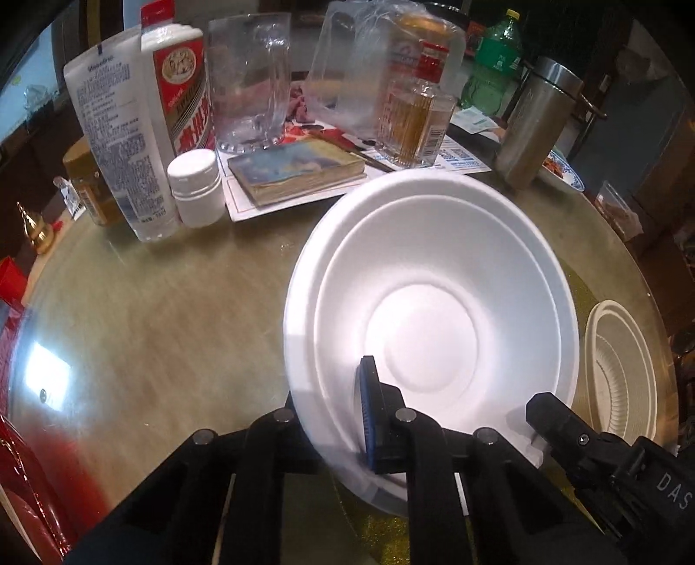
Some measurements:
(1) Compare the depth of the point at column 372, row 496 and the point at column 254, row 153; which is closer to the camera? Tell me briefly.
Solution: I'd say the point at column 372, row 496.
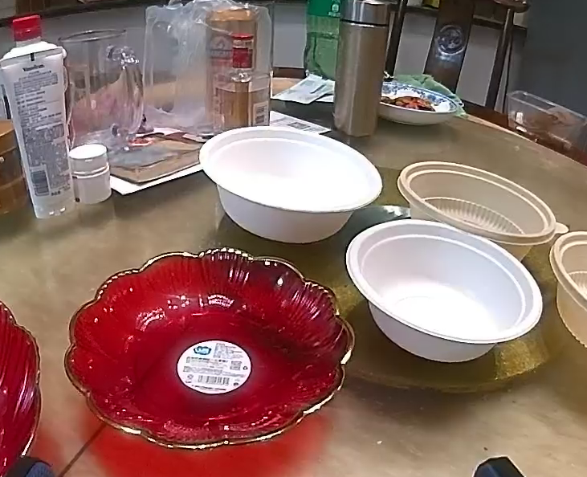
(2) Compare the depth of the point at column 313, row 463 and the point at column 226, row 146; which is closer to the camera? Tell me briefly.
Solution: I'd say the point at column 313, row 463.
